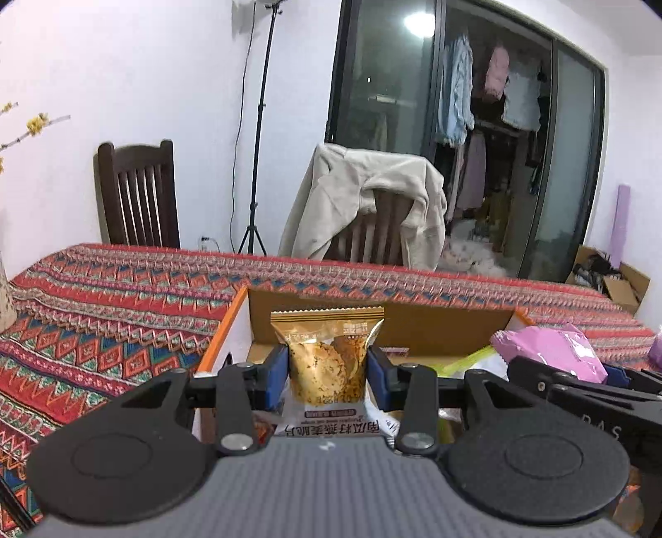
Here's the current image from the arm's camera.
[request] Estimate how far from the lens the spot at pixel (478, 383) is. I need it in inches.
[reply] 3.4in.
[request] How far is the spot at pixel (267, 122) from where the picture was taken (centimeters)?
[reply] 153.6cm.
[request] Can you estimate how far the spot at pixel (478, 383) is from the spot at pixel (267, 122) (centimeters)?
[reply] 173.9cm.
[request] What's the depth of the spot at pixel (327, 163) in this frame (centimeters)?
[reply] 103.8cm.
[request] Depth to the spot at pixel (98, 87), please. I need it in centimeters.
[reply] 49.0cm.
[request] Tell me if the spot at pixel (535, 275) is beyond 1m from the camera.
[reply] Yes.
